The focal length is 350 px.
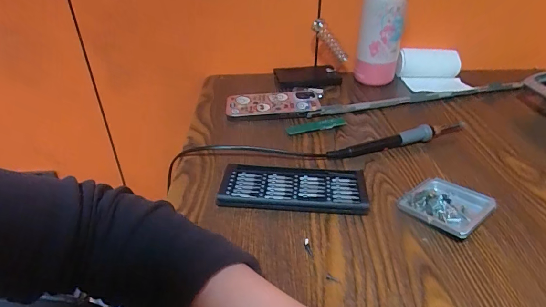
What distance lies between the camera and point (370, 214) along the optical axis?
0.34 metres

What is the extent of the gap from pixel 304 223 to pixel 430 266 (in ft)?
0.38

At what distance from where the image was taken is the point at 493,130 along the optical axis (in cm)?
57.1

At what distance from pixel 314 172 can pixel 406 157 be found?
0.13 meters

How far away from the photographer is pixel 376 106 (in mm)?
522

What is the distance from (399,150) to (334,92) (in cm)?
17.0

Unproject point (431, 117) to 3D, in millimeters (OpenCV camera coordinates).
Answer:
(246, -55, 541)

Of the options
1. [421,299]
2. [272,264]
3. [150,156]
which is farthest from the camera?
[150,156]

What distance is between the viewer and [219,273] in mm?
227

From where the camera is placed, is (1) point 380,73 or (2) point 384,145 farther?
(1) point 380,73

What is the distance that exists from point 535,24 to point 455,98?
0.27 m

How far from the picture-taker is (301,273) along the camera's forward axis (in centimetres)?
29.7

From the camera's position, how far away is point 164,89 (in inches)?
27.88

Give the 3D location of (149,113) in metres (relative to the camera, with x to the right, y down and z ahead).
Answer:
(-0.289, -0.093, 0.811)

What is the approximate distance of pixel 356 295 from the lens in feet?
0.91

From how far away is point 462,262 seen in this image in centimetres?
30.1

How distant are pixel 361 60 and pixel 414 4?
0.10 meters

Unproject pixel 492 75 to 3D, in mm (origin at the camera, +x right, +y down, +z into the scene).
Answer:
(376, -134, 596)

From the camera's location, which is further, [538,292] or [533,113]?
[533,113]

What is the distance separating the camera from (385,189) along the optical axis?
0.38 metres

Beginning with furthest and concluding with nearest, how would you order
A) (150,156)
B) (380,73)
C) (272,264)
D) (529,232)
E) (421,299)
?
(150,156) > (380,73) > (529,232) > (272,264) > (421,299)

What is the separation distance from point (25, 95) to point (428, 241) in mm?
879
